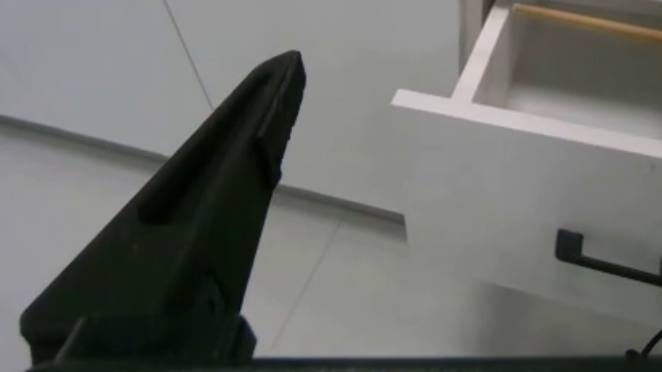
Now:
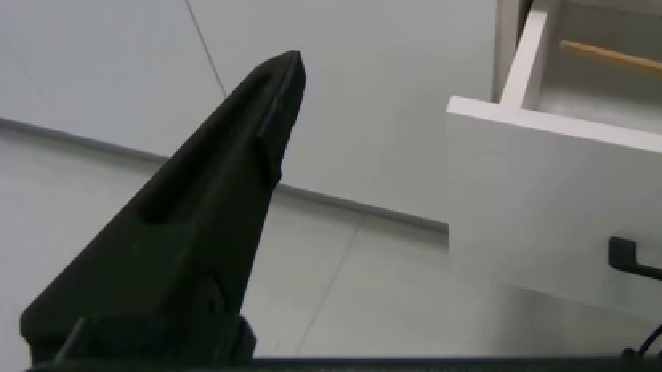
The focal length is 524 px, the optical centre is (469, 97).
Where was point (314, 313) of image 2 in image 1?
[293, 307]
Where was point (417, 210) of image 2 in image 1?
[394, 206]
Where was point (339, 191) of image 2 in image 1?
[317, 187]
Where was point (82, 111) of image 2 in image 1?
[69, 106]
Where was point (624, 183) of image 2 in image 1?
[564, 176]
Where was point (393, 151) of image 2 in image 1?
[367, 147]
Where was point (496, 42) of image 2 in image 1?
[461, 40]
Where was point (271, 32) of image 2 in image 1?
[245, 29]
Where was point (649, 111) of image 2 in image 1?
[617, 108]
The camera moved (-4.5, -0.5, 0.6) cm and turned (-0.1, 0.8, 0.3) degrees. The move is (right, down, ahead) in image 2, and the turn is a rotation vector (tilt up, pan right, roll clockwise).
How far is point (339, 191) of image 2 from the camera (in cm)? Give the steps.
In image 1: (317, 187)
Lens distortion: small
Corrected for the turn = (317, 187) rotated by (0.1, -0.8, -0.3) degrees = (310, 187)
Disparity in x = 310 - 339 = -29 px
Pixels from centre = 310 - 469 = -159 px
Depth = (focal length * move right - pixels from centre * move ahead) / disparity = (524 * (-4.5) - (-159) * 0.6) / (-29) = (-2358 - (-95.4)) / (-29) = -2262.6 / (-29) = 78.0 cm
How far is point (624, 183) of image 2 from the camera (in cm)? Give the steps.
In image 1: (564, 176)
Lens distortion: small
Corrected for the turn = (564, 176) rotated by (0.1, -0.8, -0.3) degrees = (557, 174)
Disparity in x = 557 - 624 = -67 px
Pixels from centre = 557 - 469 = 88 px
Depth = (focal length * move right - pixels from centre * move ahead) / disparity = (524 * (-4.5) - 88 * 0.6) / (-67) = (-2358 - 52.8) / (-67) = -2410.8 / (-67) = 36.0 cm
